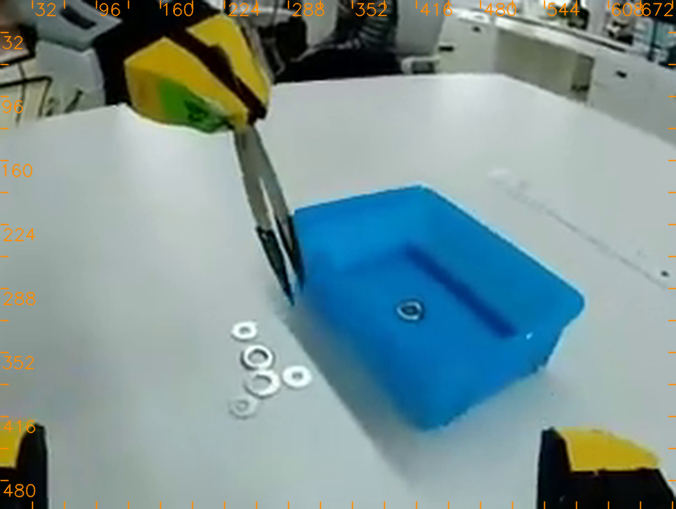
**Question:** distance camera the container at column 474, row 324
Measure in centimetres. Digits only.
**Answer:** 30.7

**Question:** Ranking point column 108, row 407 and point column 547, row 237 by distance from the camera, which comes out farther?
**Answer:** point column 547, row 237

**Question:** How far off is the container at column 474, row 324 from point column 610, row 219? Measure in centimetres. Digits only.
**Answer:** 28.1

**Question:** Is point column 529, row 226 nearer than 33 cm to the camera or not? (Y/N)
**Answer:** N

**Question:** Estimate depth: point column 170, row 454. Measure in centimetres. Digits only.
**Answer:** 20.6

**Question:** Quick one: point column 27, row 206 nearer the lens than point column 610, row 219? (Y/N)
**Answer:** Y

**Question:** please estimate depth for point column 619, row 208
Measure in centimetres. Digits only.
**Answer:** 49.6

